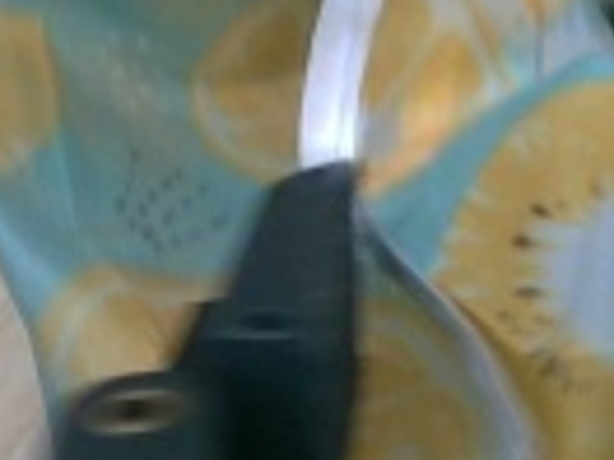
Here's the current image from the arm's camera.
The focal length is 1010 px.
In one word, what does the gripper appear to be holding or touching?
Bag
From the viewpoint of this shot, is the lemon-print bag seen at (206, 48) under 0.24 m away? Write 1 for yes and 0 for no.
1
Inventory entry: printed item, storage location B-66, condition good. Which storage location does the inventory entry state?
Storage location B-66
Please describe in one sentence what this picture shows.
The picture shows a blurry close-up of a dark gripper against a turquoise bag printed with yellow and orange fruit slices, with a white strip running across it.
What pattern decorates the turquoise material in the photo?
It is decorated with yellow and orange fruit slices.
